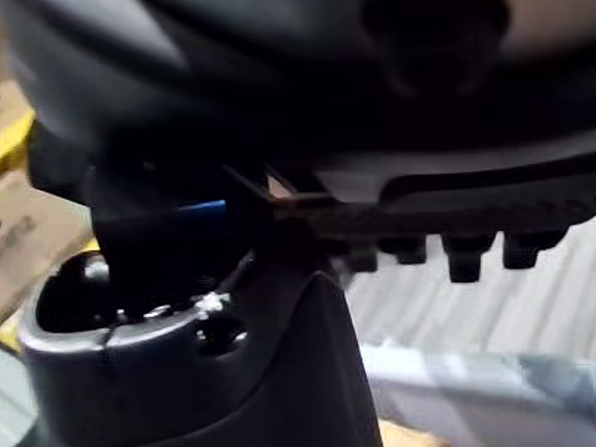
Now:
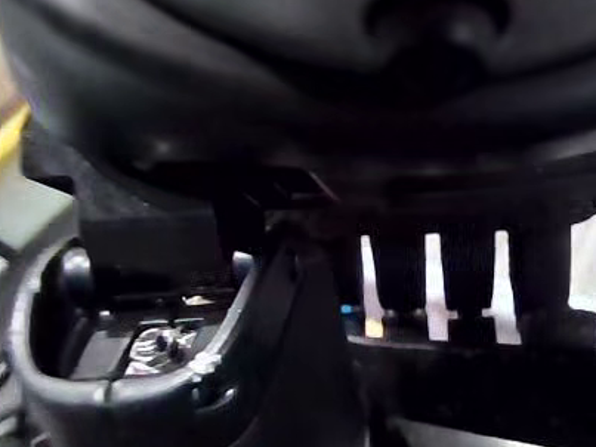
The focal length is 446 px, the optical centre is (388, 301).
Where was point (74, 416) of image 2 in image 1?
on the gripper
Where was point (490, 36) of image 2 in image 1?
on the gripper
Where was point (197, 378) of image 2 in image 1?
moved
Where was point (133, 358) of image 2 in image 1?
moved
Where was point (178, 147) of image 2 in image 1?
on the gripper
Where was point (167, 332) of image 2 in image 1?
moved
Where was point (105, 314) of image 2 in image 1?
moved
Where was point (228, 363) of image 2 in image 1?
on the gripper
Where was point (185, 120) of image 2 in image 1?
on the gripper
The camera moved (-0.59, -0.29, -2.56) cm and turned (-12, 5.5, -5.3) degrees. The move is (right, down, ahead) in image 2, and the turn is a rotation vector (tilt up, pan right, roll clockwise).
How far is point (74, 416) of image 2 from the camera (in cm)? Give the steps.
Match in image 1: it moves with the camera, so can't triangulate
Depth ≈ 5.0 cm
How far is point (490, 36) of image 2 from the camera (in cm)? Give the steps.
Match in image 1: it moves with the camera, so can't triangulate
Depth ≈ 4.6 cm
